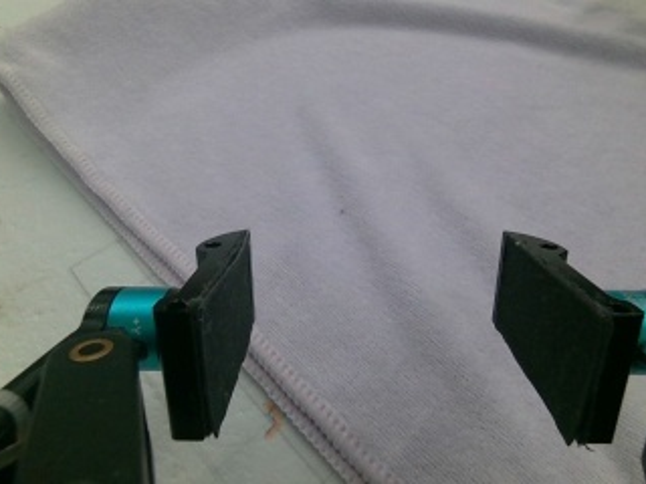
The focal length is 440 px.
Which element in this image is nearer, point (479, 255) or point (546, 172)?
point (479, 255)

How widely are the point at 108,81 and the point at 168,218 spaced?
0.362 ft

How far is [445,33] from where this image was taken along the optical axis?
0.968ft

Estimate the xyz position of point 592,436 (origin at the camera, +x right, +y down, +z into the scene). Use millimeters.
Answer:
(44, 32, 70)

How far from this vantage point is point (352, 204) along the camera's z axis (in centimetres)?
19.2

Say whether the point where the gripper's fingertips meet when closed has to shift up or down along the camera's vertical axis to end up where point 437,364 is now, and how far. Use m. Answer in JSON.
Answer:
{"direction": "down", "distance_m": 0.034}

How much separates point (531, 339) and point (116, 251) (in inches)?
5.94

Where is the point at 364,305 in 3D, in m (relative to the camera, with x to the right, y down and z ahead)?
(0.015, 0.023, 0.161)

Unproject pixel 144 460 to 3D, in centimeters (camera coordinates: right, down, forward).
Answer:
(-2.0, 2.5, 4.9)

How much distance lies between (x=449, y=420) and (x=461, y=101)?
6.92 inches

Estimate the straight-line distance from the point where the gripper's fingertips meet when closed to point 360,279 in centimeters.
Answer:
5.5

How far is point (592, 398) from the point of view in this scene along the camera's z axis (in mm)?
69

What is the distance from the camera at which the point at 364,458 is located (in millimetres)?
129

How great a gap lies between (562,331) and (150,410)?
0.11m

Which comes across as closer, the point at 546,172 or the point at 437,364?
the point at 437,364

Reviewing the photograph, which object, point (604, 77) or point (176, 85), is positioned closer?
point (176, 85)

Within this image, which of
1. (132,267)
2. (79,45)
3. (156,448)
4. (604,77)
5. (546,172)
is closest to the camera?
(156,448)

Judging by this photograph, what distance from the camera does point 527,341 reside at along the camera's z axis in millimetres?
88

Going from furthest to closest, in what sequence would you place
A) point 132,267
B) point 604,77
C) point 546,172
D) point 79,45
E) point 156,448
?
point 604,77
point 79,45
point 546,172
point 132,267
point 156,448

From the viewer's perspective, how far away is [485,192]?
7.87 inches

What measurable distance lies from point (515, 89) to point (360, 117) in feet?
0.33

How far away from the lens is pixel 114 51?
247mm

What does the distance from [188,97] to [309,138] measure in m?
0.07

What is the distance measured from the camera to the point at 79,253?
0.562ft

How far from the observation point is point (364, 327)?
0.16m

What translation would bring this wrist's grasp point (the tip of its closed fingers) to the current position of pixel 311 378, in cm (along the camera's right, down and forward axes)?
(-1.6, 3.7, 3.0)

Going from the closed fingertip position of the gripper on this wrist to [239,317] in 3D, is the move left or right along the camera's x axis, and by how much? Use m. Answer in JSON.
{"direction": "left", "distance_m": 0.029}
